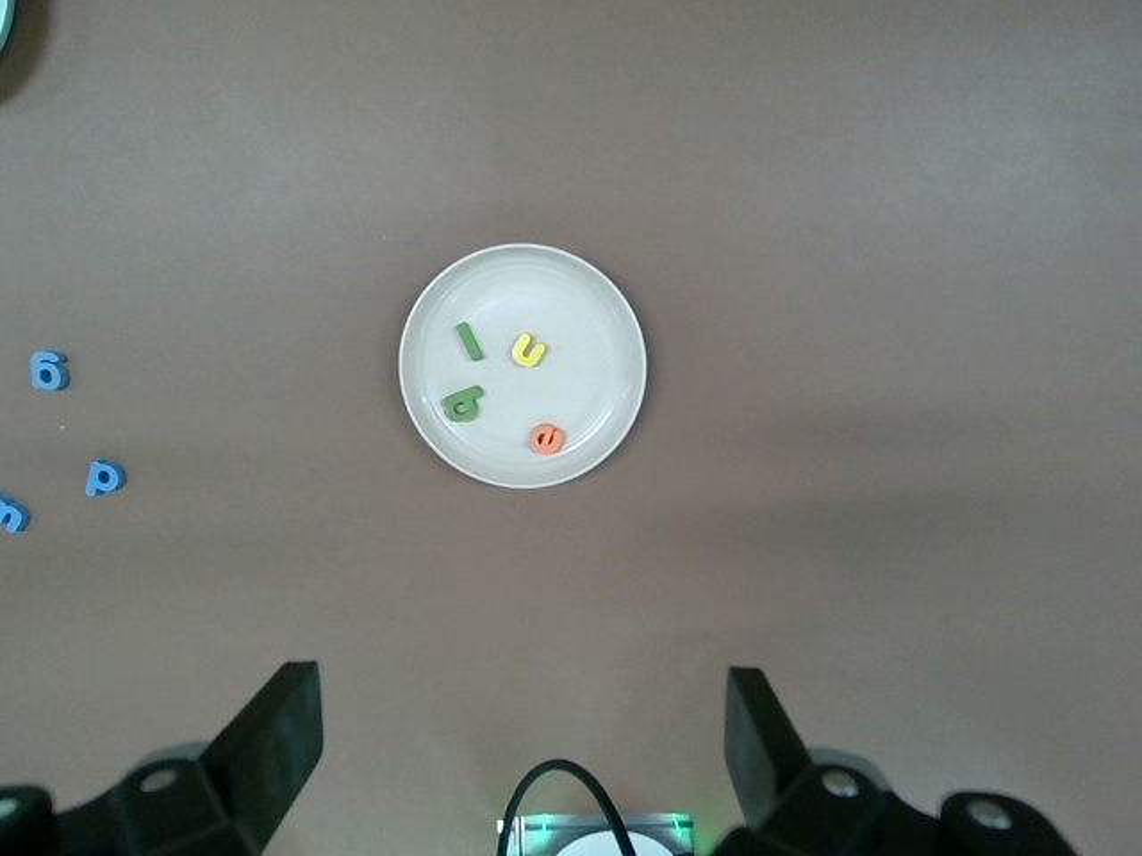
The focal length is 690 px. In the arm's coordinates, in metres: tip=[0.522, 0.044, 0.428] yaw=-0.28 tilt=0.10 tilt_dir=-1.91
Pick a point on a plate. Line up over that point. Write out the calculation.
Plate: pixel (521, 343)
Spot straight below the gripper: (560, 393)
Gap right in the picture ≈ -0.031 m
Gap up in the picture ≈ 0.043 m
Picture right, in the arm's axes = (cos(yaw), sin(yaw)) = (cos(-0.28), sin(-0.28)) = (0.961, -0.276)
Picture up, in the arm's axes = (-sin(yaw), cos(yaw)) = (0.276, 0.961)
Move = gap right · picture right + gap up · picture up = -0.031 · (0.961, -0.276) + 0.043 · (0.276, 0.961) = (-0.018, 0.050) m
Target = tip + move = (0.522, 0.044) + (-0.018, 0.050) = (0.504, 0.094) m
Length of the move = √((-0.018)² + 0.050²) = 0.053 m
Lined up before moving (within 0.02 m)? 0.053 ≥ 0.02, so no
